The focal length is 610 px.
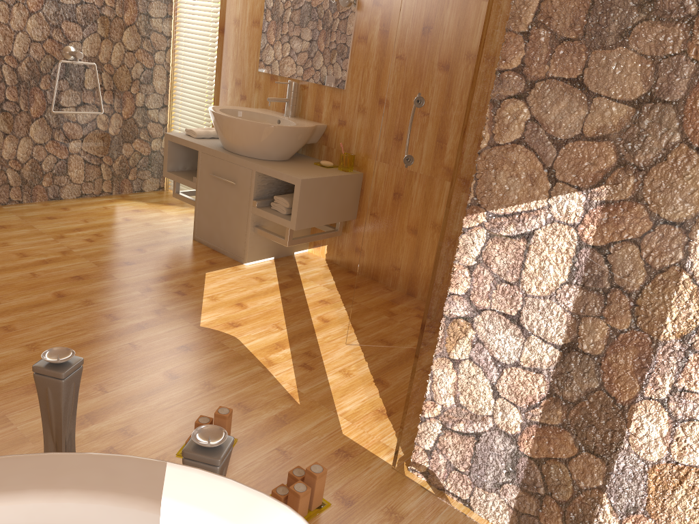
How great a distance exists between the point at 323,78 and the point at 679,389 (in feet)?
8.53

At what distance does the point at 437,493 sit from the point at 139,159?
3327 mm

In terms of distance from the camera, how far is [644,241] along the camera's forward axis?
132cm

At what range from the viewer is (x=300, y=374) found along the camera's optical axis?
2.34 metres

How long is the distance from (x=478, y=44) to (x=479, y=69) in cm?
82

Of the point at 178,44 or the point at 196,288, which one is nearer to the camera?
the point at 196,288

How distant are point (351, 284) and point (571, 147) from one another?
80.0 inches

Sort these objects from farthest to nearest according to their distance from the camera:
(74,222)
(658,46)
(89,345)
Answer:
(74,222)
(89,345)
(658,46)

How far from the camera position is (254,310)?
282 cm

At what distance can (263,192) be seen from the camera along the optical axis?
3.26 metres

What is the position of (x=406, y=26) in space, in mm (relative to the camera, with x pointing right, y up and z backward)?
(203, 840, -2155)

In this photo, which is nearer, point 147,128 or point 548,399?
point 548,399

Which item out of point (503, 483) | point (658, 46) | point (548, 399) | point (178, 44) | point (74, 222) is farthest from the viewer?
point (178, 44)

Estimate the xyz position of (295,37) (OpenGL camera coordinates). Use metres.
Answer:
(-0.31, 1.29, -3.48)

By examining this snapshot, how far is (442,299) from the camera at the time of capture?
1.67 m

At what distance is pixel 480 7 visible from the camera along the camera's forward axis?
7.14ft

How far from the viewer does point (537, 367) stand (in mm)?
1525

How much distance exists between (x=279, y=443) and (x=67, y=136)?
2.80 meters

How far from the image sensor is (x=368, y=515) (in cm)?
169

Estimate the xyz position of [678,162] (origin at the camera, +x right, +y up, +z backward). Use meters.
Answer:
(0.68, 0.21, -1.25)

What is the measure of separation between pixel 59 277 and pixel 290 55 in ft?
5.80

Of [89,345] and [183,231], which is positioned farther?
[183,231]

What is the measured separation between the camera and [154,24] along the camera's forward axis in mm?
4019
